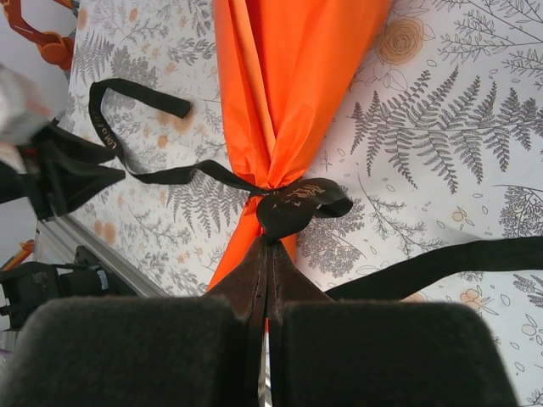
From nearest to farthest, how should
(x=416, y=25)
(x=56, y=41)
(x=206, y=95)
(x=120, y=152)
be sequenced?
(x=416, y=25) < (x=206, y=95) < (x=120, y=152) < (x=56, y=41)

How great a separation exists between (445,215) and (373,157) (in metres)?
0.079

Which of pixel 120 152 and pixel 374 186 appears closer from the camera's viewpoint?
pixel 374 186

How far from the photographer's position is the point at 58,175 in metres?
0.313

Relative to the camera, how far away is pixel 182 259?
18.38 inches

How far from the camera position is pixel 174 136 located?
18.63 inches

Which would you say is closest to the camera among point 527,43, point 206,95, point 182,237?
point 527,43

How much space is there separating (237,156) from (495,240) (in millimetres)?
249

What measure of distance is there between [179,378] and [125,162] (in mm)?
573

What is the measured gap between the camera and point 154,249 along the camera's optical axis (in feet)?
1.658

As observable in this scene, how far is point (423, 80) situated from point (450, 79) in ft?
0.067

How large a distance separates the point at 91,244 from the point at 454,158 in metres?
0.615

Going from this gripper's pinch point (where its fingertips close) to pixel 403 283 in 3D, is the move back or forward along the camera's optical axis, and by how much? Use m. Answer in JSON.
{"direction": "forward", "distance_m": 0.134}

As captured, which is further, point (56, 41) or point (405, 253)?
point (56, 41)

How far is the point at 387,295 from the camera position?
287mm

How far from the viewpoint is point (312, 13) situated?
282 mm

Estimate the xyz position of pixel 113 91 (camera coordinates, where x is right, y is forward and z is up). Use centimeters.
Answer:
(-27.4, 56.7, 19.0)

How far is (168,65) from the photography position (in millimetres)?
479

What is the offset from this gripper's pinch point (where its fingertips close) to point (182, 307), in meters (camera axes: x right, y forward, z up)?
(-0.008, -0.115, 0.008)

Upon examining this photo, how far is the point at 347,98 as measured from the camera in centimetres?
32.1

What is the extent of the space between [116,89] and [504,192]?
55.8 centimetres

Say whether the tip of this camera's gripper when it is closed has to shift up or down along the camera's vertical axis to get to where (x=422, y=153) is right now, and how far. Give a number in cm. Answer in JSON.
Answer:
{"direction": "up", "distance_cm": 6.1}

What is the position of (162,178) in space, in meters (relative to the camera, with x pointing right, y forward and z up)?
(-0.162, 0.488, 0.035)

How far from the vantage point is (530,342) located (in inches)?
9.53

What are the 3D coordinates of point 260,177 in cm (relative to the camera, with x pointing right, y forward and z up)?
(-1.3, 34.1, 2.5)

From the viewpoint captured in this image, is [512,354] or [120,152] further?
[120,152]

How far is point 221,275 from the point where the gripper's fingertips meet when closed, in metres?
0.185
